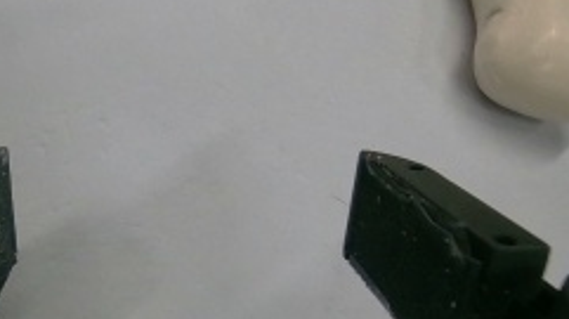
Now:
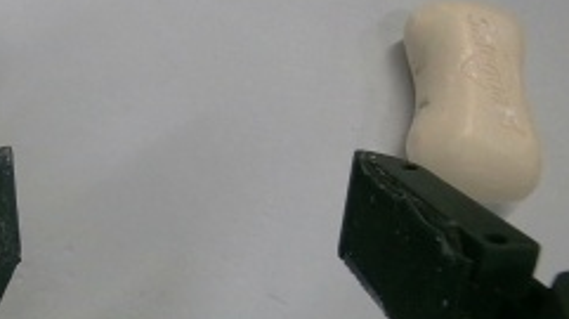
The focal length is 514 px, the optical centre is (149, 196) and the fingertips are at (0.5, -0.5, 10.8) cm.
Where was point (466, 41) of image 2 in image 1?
out of view
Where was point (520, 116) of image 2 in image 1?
out of view
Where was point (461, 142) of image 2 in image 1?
[545, 47]
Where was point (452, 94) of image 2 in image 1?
out of view
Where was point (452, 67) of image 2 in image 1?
out of view
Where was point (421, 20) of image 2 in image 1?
out of view
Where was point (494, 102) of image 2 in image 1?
out of view
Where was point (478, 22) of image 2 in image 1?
out of view
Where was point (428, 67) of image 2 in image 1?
out of view
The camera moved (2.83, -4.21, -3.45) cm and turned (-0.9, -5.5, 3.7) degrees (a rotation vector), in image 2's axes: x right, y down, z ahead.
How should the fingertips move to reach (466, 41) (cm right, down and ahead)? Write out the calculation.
In image 1: out of view, so can't triangulate
Depth: about 21.0 cm
Right of the camera: about 13.1 cm
Down from the camera: about -6.4 cm
Offset = (right, down, depth) - fingertips = (13.1, -6.4, 21.0) - (0.5, -0.5, 10.8) = (12.6, -5.9, 10.2) cm
Would the fingertips close on that exact spot? no
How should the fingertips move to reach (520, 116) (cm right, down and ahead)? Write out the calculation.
In image 1: out of view, so can't triangulate
Depth: about 19.5 cm
Right of the camera = (x - centre x) * depth / focal length = (520 - 149) * 19.5 / 514 = 14.1 cm
Down from the camera = (y - centre y) * depth / focal length = (116 - 196) * 19.5 / 514 = -3.0 cm
Offset = (right, down, depth) - fingertips = (14.1, -3.0, 19.5) - (0.5, -0.5, 10.8) = (13.6, -2.5, 8.7) cm
Would the fingertips close on that exact spot? no
